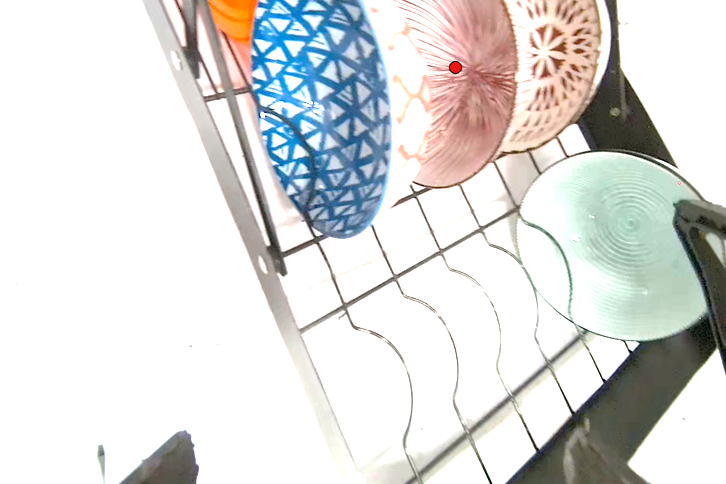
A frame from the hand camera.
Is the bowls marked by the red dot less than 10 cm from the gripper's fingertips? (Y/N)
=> N.
